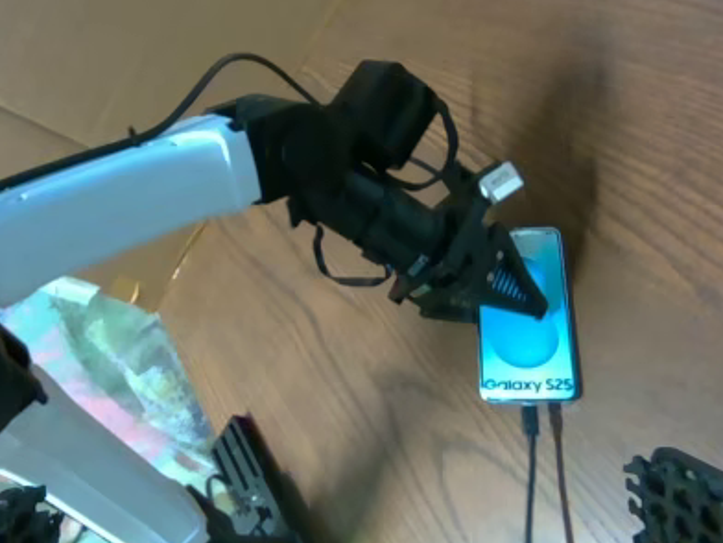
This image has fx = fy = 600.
Along the gripper's pointing direction, the phone lies ahead of the fingertips by 33.5 cm.
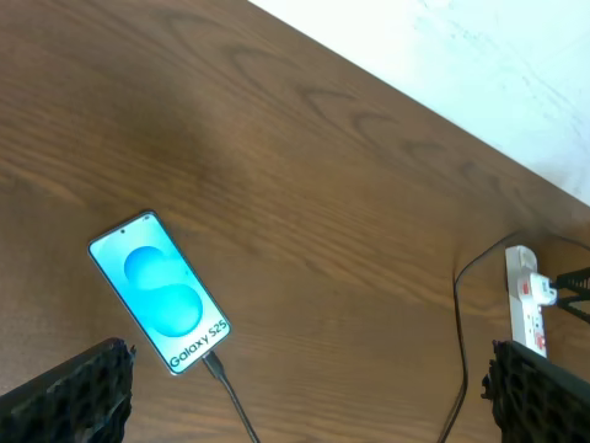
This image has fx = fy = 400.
Along the gripper's pointing direction, the phone lies ahead of the fingertips by 23.7 cm.
